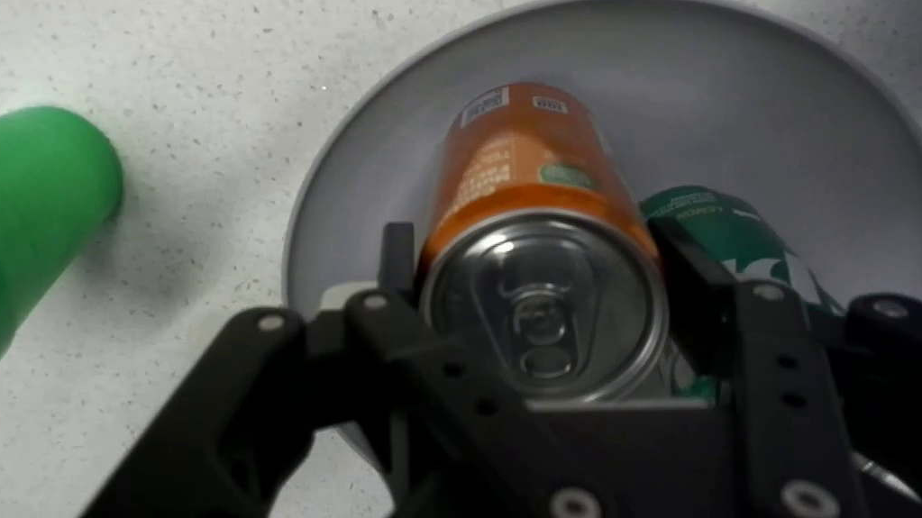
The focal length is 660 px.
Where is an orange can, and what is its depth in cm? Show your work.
Position in the image: (543, 286)
Edges: (422, 250), (648, 234)
Span in the image = √((648 - 422)² + (250 - 234)²) = 227 px
True span ≈ 5.0 cm
Distance from the camera = focal length · true span / span in the image = 660 · 5.0 / 227 = 14.5 cm
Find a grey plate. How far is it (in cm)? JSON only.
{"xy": [731, 102], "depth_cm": 24.0}
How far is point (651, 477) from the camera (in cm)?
8.5
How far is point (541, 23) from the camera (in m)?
0.238
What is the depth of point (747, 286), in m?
0.128
